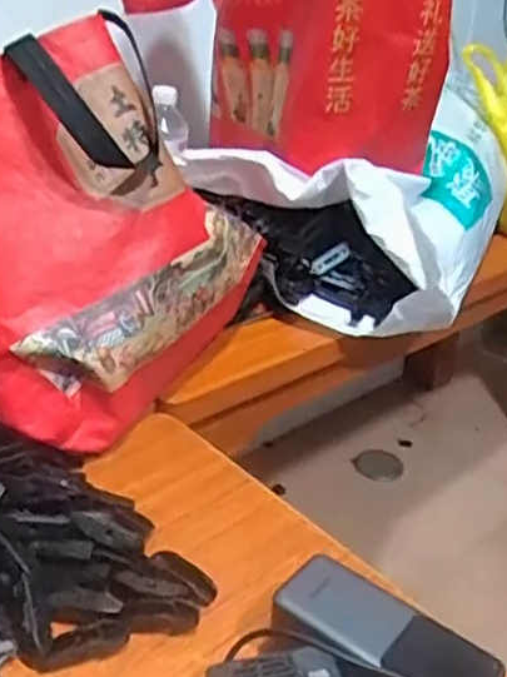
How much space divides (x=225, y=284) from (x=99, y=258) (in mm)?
140

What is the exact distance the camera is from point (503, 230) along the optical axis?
1.204 meters

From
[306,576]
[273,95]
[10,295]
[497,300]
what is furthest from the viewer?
[497,300]

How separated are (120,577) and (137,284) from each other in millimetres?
229

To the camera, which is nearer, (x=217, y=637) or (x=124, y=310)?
(x=217, y=637)

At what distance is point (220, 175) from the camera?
0.926 metres

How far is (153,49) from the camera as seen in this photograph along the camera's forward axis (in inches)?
46.40

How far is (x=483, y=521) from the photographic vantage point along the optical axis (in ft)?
5.059

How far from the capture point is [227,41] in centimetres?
91.9

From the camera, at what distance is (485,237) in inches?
38.83

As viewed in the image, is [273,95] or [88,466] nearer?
[88,466]

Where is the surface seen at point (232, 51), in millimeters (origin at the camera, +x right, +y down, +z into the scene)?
(-26, -351, 924)

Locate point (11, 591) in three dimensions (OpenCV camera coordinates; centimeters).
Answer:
(-15.0, 15.7, 50.0)

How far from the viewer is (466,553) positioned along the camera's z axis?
1.494m

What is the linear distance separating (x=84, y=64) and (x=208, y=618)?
0.442 meters

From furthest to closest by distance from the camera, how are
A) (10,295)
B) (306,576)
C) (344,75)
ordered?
(344,75) > (10,295) > (306,576)

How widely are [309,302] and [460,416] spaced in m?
1.059

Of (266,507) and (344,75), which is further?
(344,75)

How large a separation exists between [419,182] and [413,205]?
4.5cm

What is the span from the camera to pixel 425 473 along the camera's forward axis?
1.759 metres

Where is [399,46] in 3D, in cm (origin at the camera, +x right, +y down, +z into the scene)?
(16.2, -32.3, 83.0)

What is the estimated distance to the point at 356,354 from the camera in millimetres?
907

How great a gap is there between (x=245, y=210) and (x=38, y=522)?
0.523 m
